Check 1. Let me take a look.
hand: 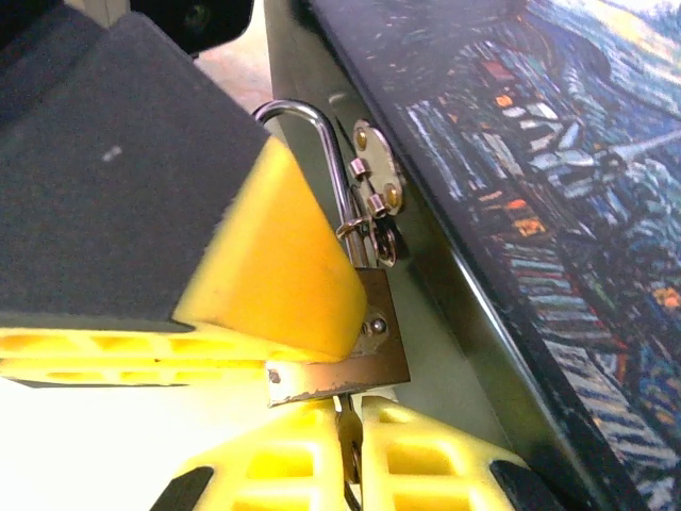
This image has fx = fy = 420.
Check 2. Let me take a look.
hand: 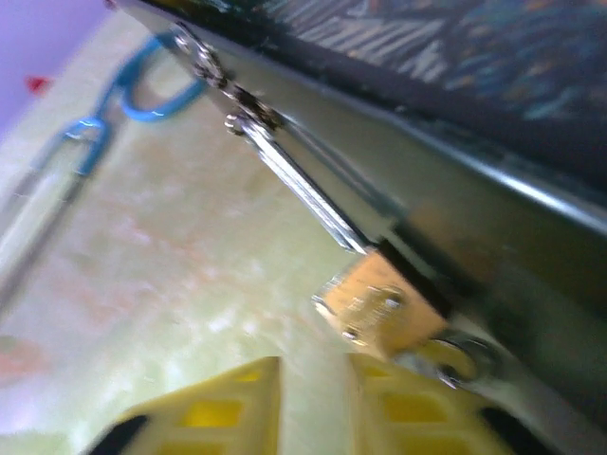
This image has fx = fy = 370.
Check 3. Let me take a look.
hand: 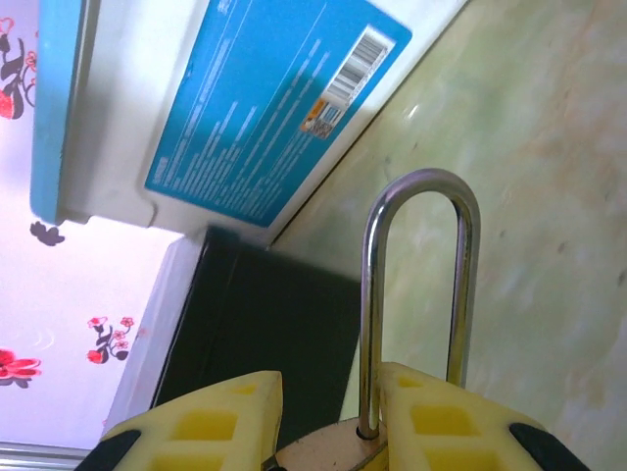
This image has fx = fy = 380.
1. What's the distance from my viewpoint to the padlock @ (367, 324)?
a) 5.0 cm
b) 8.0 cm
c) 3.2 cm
b
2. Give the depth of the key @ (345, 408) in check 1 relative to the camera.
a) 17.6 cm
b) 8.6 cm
b
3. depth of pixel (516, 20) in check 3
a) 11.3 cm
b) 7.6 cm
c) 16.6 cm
c
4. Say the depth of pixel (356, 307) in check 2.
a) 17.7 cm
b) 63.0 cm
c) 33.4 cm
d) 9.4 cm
d
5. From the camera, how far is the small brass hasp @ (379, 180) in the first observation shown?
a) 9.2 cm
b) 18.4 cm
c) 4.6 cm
a
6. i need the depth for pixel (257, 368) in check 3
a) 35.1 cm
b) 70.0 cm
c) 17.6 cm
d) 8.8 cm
c
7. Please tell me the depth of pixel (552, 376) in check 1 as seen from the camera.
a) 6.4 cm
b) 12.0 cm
a
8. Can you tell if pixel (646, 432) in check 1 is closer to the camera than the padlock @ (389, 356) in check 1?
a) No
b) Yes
b
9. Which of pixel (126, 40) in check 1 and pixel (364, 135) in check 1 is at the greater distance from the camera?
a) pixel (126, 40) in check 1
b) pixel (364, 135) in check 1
b
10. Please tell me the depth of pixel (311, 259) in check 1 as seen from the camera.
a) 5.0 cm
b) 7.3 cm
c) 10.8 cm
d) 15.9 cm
b
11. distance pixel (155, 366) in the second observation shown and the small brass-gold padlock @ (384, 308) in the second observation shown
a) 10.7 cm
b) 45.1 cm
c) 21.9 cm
a
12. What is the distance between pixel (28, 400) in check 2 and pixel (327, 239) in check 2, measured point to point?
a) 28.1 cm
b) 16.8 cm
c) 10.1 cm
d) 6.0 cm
b
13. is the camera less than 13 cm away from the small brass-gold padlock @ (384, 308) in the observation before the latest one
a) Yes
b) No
a
